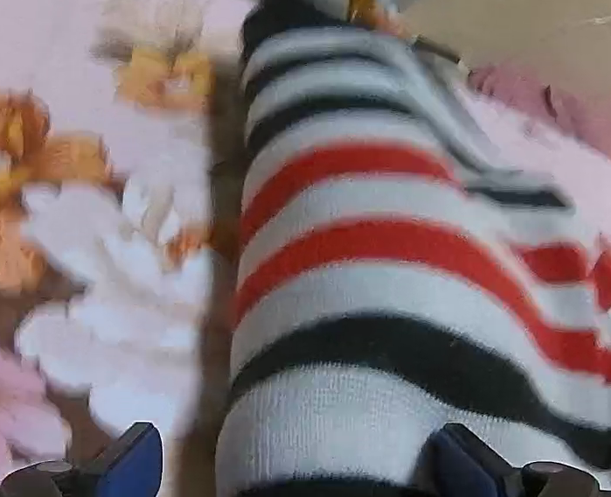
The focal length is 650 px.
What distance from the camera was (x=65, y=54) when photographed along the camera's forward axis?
0.284 m

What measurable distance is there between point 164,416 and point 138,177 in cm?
10.6

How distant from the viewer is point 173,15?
351 mm

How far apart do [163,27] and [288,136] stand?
15.5cm

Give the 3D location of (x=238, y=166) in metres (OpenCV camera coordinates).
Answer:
(-0.030, -0.036, 0.287)

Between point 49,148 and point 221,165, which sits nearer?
point 49,148

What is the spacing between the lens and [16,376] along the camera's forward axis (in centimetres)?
17.0

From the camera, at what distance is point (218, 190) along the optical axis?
270 millimetres

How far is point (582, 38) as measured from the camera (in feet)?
5.480

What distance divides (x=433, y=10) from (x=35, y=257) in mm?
1621

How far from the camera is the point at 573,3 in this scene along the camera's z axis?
1599mm

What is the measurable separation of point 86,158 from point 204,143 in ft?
0.196

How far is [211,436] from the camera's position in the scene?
18.8 cm

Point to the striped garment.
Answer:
(344, 234)

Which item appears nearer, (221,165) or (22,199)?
(22,199)

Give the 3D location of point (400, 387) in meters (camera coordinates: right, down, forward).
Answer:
(0.020, 0.029, 0.133)

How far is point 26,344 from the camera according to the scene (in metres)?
0.179

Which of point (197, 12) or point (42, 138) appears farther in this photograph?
point (197, 12)
